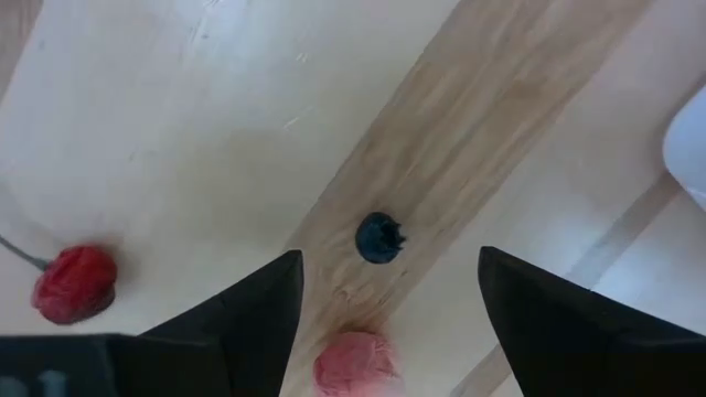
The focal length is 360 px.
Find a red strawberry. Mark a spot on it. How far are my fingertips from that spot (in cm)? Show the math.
Where the fingertips would meet: pixel (389, 264), depth ~ 11.0 cm
Red strawberry: pixel (74, 291), depth ~ 10.3 cm
Forward = object depth - fingertip depth = 10.3 - 11.0 = -0.7 cm
Right of the fingertips ~ -9.2 cm
Down from the fingertips ~ 0.7 cm
Distance = sqrt(forward**2 + right**2 + down**2) = sqrt((-0.7)**2 + (-9.2)**2 + 0.7**2) = 9.3 cm
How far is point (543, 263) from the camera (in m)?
0.125
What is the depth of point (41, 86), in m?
0.095
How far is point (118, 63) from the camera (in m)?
0.095
